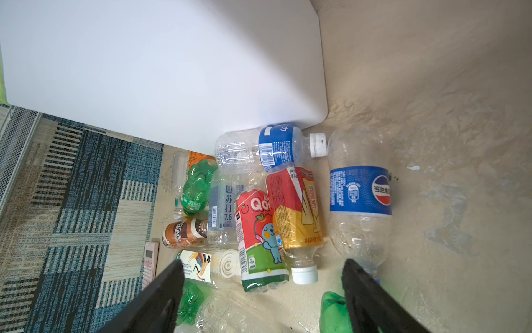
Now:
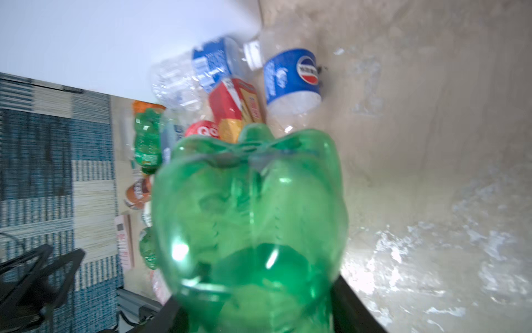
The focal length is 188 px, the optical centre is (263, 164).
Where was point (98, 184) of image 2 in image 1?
[138, 204]
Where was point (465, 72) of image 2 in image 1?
out of view
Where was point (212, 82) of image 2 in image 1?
[273, 164]
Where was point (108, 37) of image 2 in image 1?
[193, 116]
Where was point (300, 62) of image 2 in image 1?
[375, 180]
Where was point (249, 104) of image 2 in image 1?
[309, 195]
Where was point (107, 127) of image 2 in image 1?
[158, 153]
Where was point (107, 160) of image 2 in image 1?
[151, 183]
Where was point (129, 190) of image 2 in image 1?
[169, 229]
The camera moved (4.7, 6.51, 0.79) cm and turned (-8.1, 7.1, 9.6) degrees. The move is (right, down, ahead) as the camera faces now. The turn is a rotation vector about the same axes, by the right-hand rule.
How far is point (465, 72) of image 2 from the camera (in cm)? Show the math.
Match in image 1: out of view, so can't triangulate
Depth ≈ 14.9 cm
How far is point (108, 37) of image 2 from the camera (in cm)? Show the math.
Match in image 1: (193, 116)
Lens distortion: small, but non-square pixels can throw off triangulation
Depth ≈ 22.3 cm
